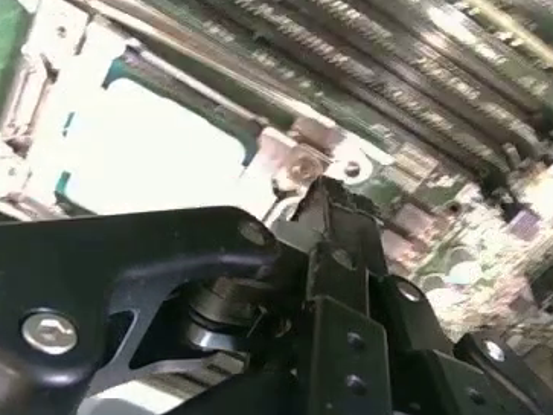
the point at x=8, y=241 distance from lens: 0.079 metres.
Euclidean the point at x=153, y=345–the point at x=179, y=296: 0.009 metres.
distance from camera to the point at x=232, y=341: 0.107 metres.
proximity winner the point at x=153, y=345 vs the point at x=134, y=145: The point at x=153, y=345.
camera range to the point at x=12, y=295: 0.071 metres.
